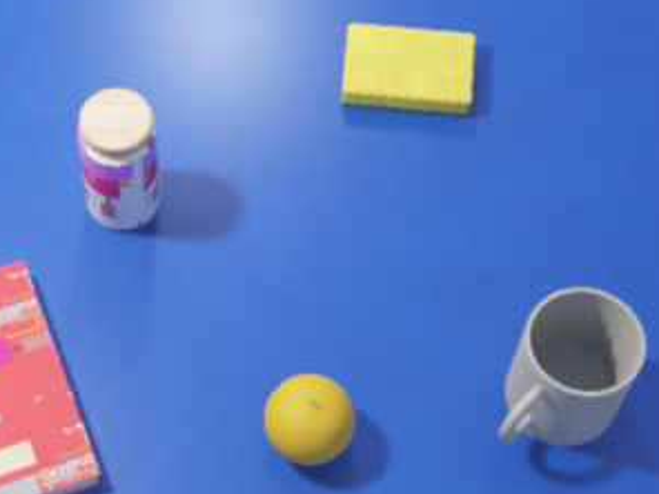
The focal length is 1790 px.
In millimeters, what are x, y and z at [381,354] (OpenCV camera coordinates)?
(41, 86, 1425)

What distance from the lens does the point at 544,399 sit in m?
1.34

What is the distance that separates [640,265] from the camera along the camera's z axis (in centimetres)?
147.5

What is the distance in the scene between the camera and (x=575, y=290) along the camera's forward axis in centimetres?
134.9

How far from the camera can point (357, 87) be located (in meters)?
1.51

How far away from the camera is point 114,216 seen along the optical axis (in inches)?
56.60

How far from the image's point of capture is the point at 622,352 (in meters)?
1.38

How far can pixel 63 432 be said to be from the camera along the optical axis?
135.3 centimetres

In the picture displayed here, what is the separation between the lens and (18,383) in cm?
136.9

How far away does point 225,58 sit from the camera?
1.55 m

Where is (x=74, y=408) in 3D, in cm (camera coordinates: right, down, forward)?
(-19.6, 12.4, 136.3)

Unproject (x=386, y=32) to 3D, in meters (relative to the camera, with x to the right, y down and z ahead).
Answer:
(0.047, -0.181, 1.536)
